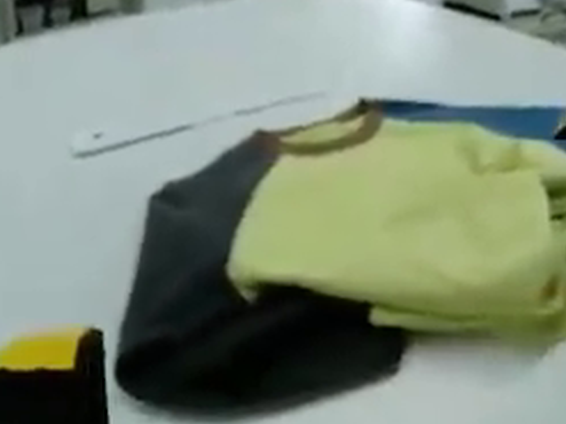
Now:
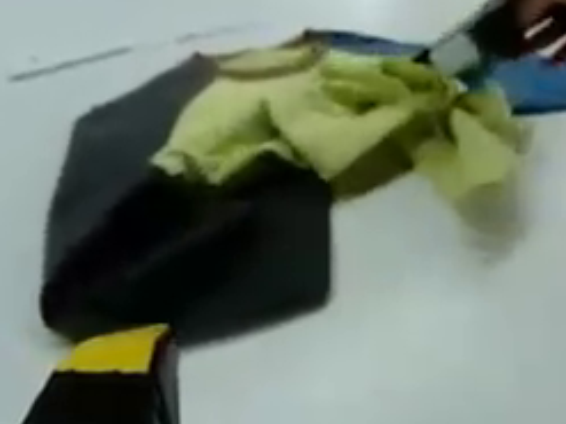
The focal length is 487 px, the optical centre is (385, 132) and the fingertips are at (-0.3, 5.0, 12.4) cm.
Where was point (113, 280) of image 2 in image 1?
[193, 354]
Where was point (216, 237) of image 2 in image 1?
[293, 311]
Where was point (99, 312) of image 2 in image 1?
[176, 383]
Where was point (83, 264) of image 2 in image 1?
[163, 338]
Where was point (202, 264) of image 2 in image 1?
[281, 338]
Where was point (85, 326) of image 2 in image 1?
[162, 393]
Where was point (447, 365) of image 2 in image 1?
[510, 416]
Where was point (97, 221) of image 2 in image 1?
[176, 297]
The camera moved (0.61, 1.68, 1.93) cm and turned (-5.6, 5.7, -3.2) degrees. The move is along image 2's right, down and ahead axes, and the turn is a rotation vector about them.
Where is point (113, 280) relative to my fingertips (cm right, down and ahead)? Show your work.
In image 1: (193, 354)
Lens distortion: too large to triangulate
Depth ≈ 19.6 cm
Right of the camera ≈ -12.8 cm
Down from the camera ≈ 7.0 cm
Offset = (right, down, depth) − fingertips = (-12.8, 7.0, 19.6) − (-0.3, 5.0, 12.4) = (-12.5, 2.0, 7.2) cm
Between the fingers? no
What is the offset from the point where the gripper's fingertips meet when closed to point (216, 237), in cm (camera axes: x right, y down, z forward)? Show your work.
In image 1: (293, 311)
Lens distortion: too large to triangulate
Depth ≈ 23.6 cm
Right of the camera ≈ -8.7 cm
Down from the camera ≈ 5.4 cm
Offset = (right, down, depth) − fingertips = (-8.7, 5.4, 23.6) − (-0.3, 5.0, 12.4) = (-8.4, 0.4, 11.2) cm
Between the fingers? no
